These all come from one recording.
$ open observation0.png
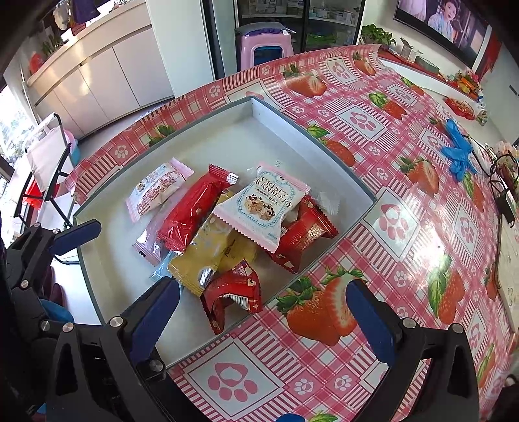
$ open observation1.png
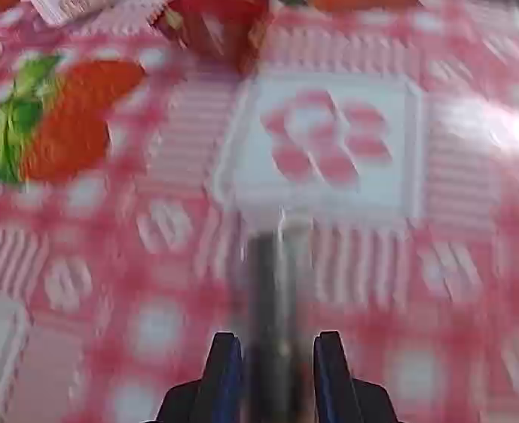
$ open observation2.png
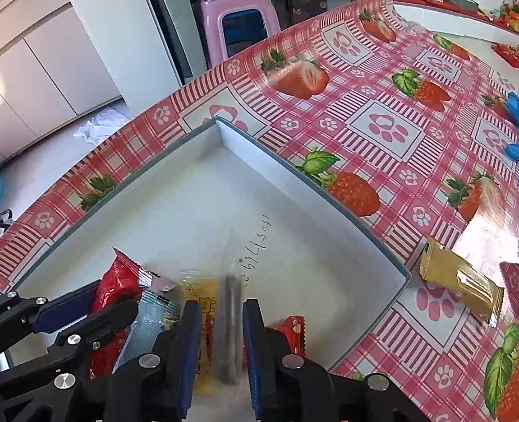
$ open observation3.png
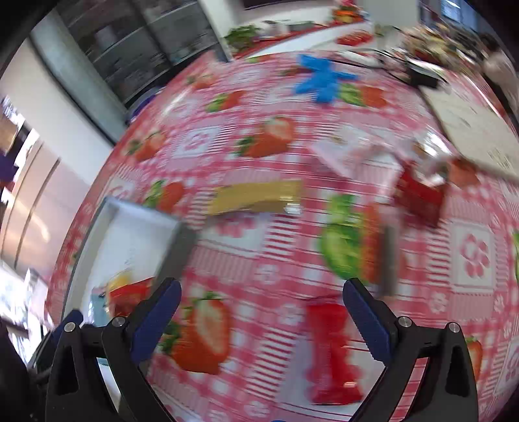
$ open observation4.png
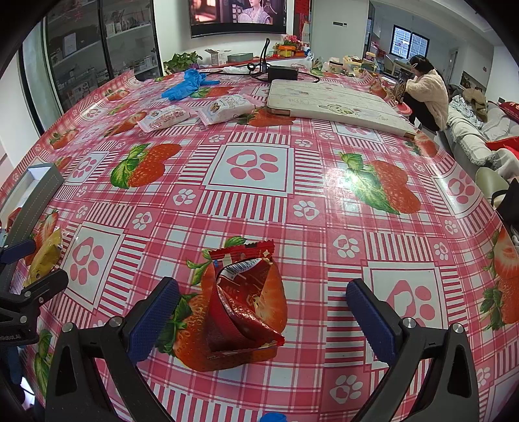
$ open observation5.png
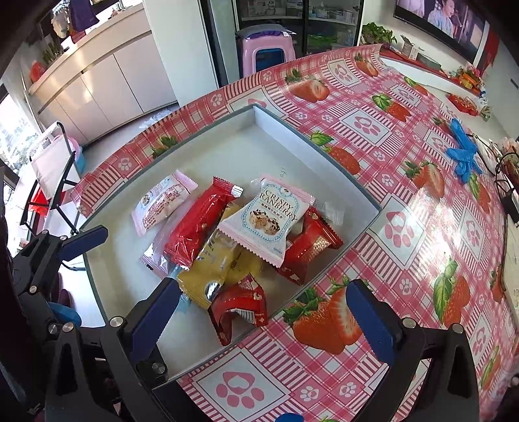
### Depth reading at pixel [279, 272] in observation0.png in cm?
18.1

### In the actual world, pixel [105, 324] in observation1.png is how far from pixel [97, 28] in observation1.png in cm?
16.8

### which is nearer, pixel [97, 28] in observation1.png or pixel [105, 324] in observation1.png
pixel [105, 324] in observation1.png

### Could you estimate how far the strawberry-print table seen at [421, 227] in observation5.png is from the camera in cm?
19.4

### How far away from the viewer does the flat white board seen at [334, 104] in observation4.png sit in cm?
26.3

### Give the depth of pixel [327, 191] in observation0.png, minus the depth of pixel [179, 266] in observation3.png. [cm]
2.8

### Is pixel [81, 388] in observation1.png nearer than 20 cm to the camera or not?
Yep

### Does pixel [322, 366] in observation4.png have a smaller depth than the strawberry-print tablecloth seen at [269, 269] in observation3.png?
Yep

